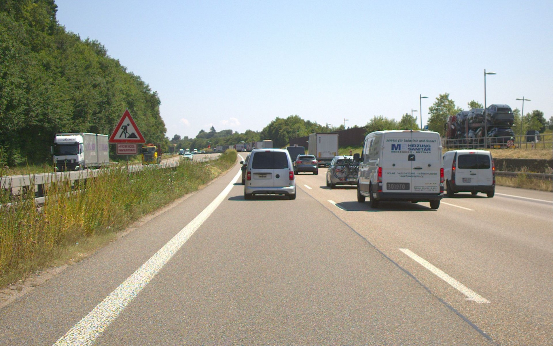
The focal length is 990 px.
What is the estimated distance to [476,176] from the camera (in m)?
36.0

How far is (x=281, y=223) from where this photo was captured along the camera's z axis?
73.0 feet

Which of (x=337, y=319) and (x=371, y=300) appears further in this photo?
(x=371, y=300)

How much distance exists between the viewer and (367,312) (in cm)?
978

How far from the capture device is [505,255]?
15546 millimetres

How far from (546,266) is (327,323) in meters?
5.86

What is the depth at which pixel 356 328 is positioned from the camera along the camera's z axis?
8.90 m

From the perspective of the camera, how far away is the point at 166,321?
932 centimetres

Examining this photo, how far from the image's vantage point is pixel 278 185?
32806mm

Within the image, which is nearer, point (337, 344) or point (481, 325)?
point (337, 344)

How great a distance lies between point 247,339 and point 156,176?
2187 cm

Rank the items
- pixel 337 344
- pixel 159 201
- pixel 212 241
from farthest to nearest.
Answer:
pixel 159 201 → pixel 212 241 → pixel 337 344

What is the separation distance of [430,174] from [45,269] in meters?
15.9

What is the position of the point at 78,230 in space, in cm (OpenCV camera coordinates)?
(-329, 102, 1657)

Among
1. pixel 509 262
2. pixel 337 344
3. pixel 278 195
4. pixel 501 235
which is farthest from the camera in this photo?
pixel 278 195

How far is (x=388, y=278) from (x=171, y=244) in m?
5.66

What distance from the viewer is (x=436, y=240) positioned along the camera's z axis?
59.8ft

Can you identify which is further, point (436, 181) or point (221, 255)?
point (436, 181)

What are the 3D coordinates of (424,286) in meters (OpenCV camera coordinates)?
(1.81, 1.40, 11.89)

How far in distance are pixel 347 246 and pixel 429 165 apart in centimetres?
1066

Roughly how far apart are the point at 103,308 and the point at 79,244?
6414mm

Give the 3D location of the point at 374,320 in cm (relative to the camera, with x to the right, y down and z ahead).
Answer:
(96, 144, 950)

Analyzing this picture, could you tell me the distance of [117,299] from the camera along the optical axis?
10.6 meters
